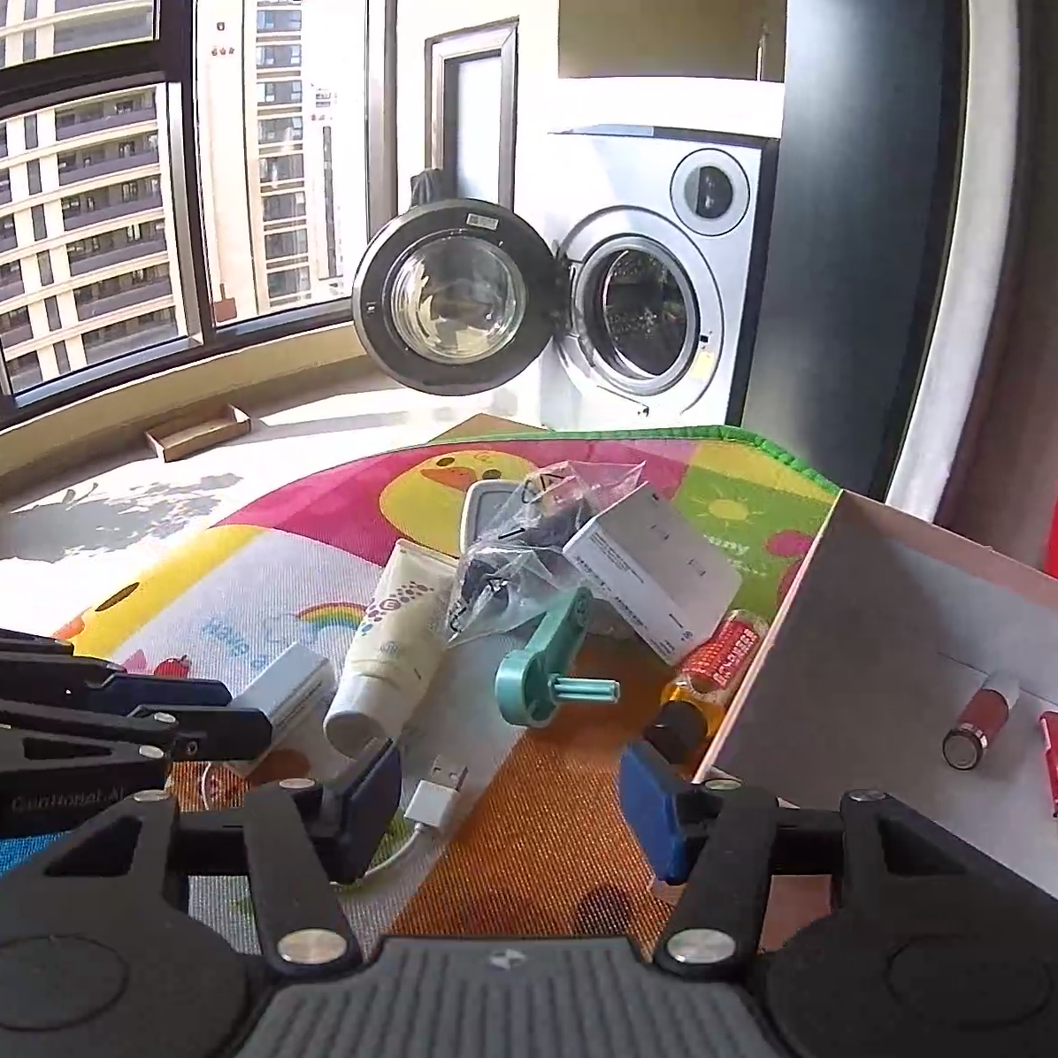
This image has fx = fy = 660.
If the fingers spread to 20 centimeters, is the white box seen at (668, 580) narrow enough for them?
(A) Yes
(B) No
(A)
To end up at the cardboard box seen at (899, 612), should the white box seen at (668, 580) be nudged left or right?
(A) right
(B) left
(A)
